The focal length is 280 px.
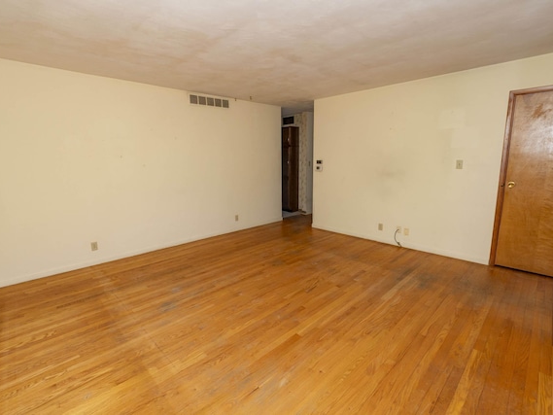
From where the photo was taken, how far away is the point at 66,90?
3249mm

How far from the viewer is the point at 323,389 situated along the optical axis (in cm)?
166

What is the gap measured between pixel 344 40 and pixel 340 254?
264cm

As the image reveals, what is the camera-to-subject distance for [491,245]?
11.1 ft

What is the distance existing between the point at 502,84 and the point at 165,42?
11.8 ft

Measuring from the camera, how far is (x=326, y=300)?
2668mm

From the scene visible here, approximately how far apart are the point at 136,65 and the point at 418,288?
3.89m

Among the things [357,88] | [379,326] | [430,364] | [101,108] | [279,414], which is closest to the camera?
[279,414]

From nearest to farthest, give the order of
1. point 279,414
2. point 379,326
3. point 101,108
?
point 279,414, point 379,326, point 101,108

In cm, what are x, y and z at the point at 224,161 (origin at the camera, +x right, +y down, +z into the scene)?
(-91, -81, 491)

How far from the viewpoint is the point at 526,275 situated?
314 centimetres

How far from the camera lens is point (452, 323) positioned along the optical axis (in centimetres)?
228

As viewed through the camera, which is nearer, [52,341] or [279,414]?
[279,414]

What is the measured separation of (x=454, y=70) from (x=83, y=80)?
4475mm

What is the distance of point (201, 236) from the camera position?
4.76 meters

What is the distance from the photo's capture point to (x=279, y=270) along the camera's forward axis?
3.40m

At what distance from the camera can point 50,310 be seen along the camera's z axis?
2.59 m

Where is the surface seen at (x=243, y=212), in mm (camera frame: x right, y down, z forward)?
(-634, 94, 5344)

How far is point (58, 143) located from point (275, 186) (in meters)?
3.62

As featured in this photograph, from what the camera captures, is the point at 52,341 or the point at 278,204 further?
the point at 278,204

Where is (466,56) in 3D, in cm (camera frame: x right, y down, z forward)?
(198, -157, 283)

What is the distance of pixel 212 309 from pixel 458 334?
6.77 ft

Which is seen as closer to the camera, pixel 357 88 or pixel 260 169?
pixel 357 88
